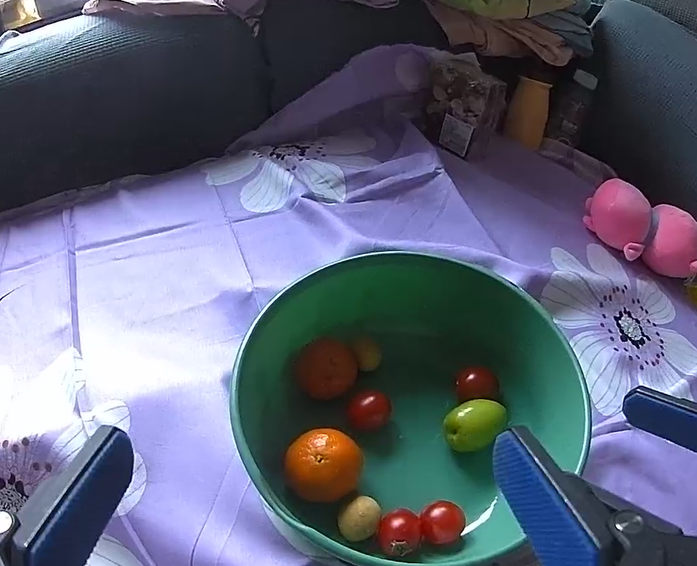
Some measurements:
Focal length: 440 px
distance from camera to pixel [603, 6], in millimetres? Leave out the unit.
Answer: 628
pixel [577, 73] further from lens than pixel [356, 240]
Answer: Yes
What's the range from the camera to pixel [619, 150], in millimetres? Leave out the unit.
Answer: 581
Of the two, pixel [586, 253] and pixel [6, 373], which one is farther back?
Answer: pixel [586, 253]
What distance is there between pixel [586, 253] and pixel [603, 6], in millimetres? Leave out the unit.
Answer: 595
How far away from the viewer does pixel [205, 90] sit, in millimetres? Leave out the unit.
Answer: 501
